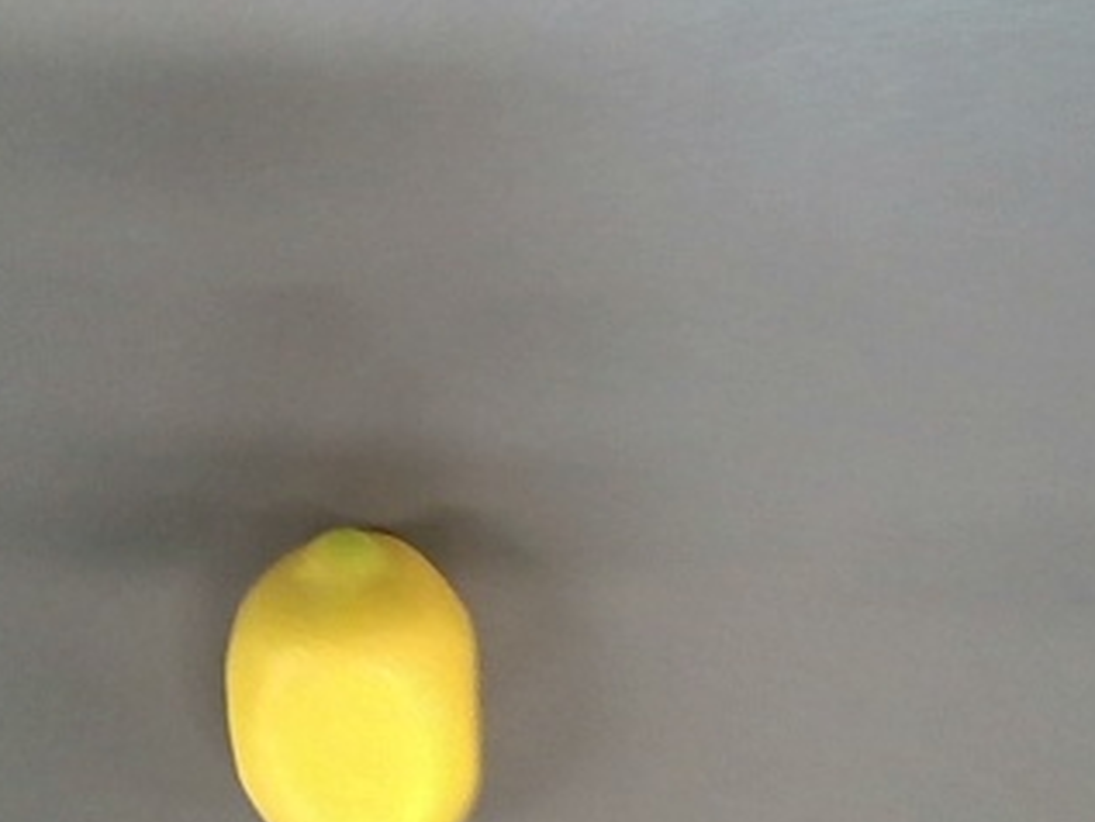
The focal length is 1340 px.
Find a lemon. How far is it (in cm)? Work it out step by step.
Position in the image: (350, 657)
Endpoints: (229, 706), (478, 706)
Apparent span = 478 - 229 = 249 px
Actual span ≈ 5.8 cm
Distance = focal length × actual span / apparent span = 1340 × 5.8 / 249 = 31.2 cm
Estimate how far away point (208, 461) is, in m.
0.340
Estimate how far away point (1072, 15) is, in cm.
29.9
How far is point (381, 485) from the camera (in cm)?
34.0
